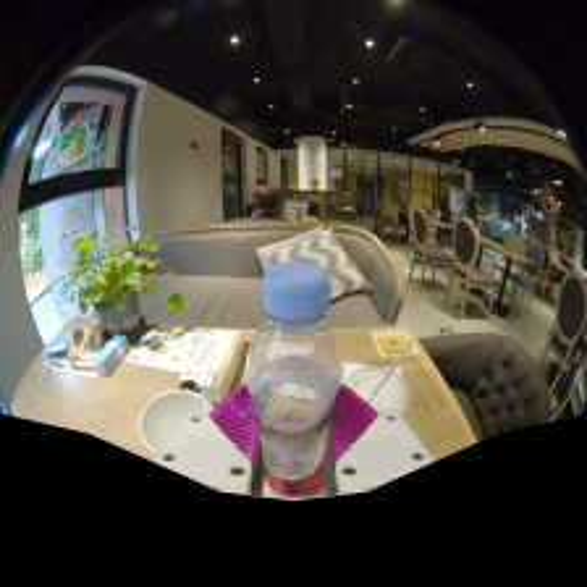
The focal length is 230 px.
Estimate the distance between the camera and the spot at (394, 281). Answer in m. 0.97
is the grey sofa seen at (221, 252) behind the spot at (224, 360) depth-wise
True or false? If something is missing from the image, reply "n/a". True
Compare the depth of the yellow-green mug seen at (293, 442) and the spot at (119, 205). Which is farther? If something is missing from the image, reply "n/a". n/a
